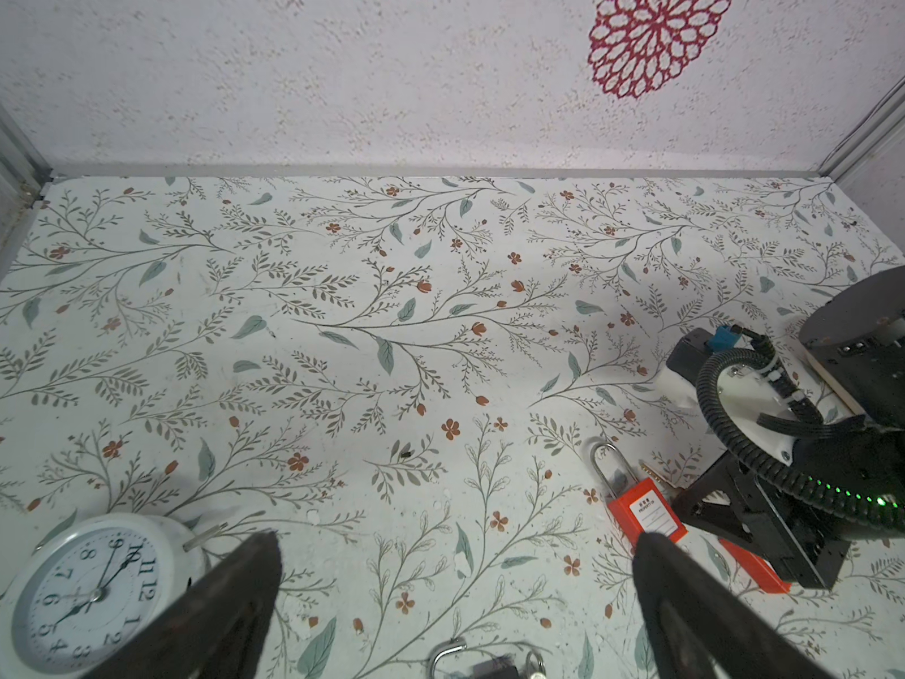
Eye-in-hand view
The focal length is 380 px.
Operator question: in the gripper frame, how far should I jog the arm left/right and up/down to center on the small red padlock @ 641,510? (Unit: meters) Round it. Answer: right: 0.15 / down: 0.16
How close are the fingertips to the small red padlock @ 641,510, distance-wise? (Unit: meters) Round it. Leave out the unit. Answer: 0.27
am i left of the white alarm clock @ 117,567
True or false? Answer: False
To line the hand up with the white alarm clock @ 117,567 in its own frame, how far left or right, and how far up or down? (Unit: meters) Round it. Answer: left: 0.20 / down: 0.13
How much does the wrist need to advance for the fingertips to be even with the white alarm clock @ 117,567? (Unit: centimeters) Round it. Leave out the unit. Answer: 9
